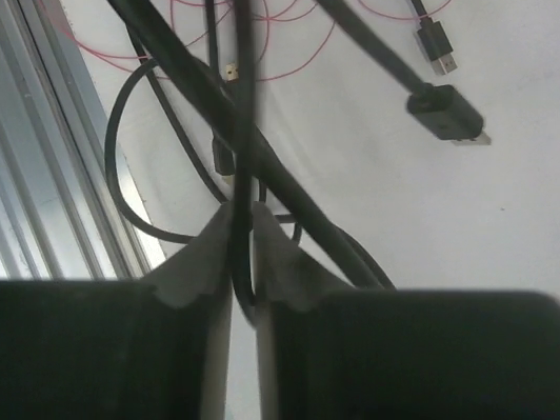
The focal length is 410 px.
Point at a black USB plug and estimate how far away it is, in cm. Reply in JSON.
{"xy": [434, 38], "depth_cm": 31.8}
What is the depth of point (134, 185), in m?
0.32
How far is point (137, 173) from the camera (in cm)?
32.2
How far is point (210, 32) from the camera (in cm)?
32.3
